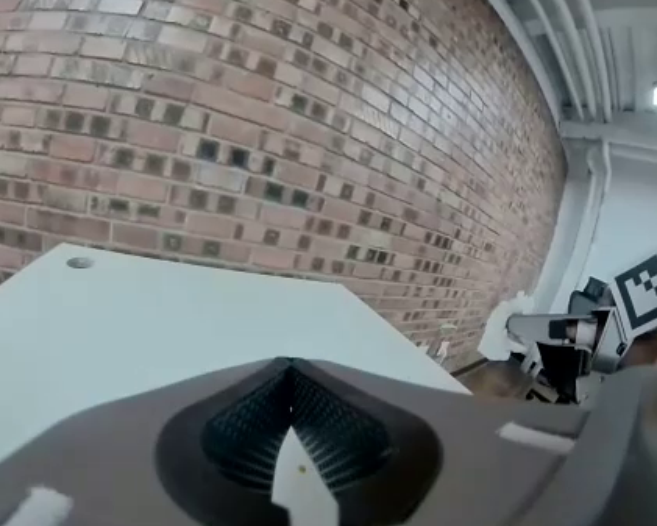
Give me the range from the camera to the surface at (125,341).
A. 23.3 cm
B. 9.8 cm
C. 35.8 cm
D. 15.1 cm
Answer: A
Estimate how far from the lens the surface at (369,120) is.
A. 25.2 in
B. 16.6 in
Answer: A
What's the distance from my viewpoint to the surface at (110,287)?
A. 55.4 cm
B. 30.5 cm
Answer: B
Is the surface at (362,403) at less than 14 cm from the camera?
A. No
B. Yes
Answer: B
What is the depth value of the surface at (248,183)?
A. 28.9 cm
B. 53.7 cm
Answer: B
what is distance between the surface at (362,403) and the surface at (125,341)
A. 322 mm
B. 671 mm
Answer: A
